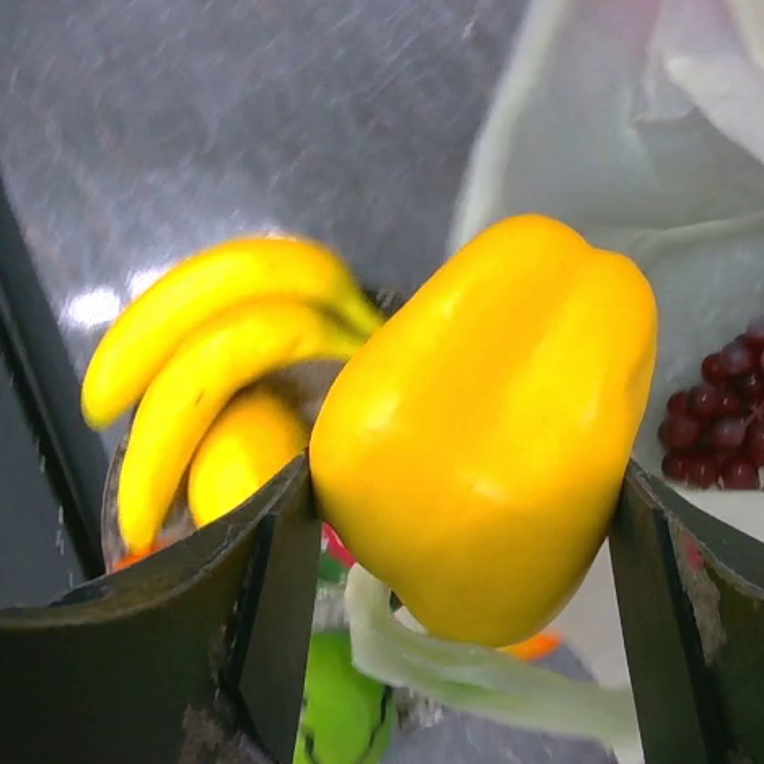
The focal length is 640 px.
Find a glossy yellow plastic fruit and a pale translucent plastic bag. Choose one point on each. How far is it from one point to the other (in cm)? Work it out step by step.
Glossy yellow plastic fruit: at (474, 434), depth: about 12.4 cm
Pale translucent plastic bag: at (720, 137), depth: about 37.1 cm
Gap across the image: about 21.1 cm
Depth gap = 37.1 - 12.4 = 24.7 cm
Total distance = sqrt(gap across the image^2 + depth gap^2) = sqrt(21.1^2 + 24.7^2) = 32.5 cm
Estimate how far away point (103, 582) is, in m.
0.081
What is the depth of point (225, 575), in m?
0.085
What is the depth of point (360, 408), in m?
0.125
